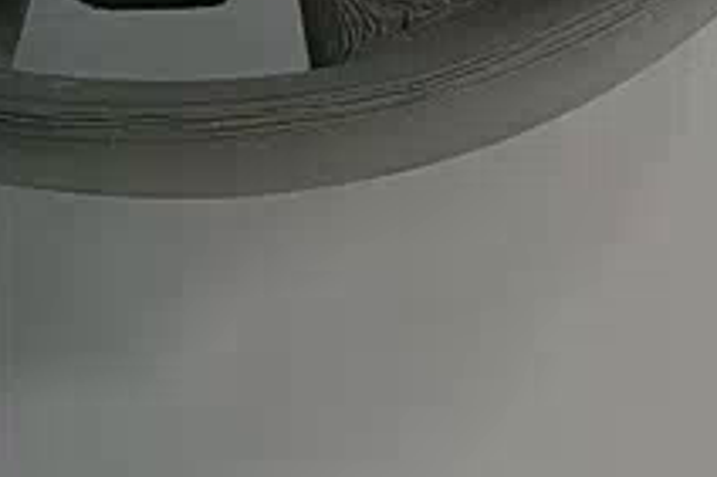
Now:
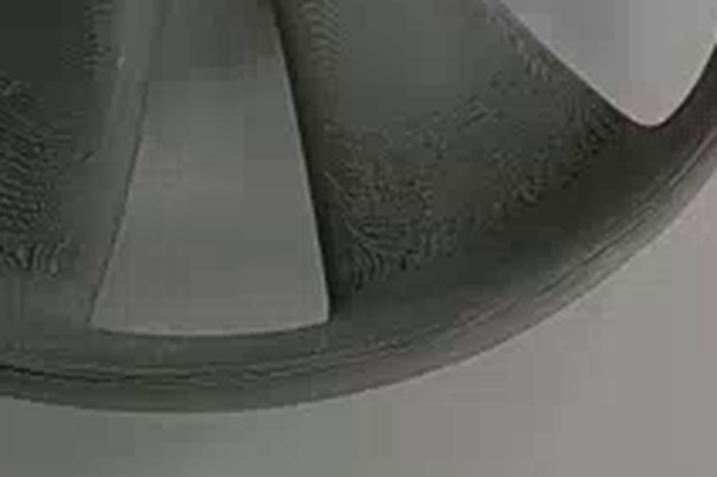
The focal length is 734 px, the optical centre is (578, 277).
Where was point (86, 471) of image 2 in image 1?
[52, 311]
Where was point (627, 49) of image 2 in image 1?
out of view
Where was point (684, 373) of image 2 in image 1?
out of view
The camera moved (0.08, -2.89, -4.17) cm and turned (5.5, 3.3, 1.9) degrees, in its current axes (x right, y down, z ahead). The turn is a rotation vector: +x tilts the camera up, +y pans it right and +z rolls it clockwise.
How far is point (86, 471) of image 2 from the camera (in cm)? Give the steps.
Match in image 1: (52, 311)
Lens distortion: too large to triangulate
Depth: about 23.3 cm
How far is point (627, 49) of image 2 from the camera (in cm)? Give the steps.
Match in image 1: out of view, so can't triangulate
Depth: about 26.5 cm
